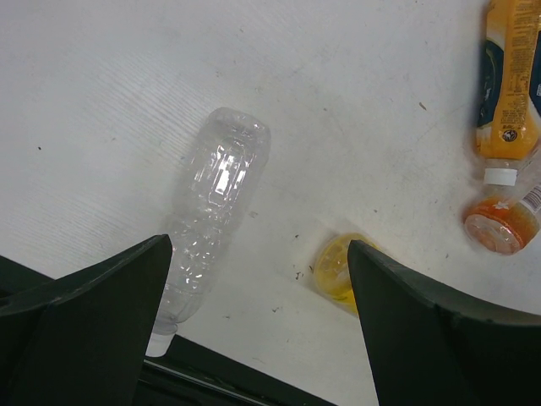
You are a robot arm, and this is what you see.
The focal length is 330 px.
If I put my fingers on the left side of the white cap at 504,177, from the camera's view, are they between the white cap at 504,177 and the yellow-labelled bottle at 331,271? Yes.
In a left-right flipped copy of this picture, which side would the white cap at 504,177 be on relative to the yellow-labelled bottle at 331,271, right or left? Left.
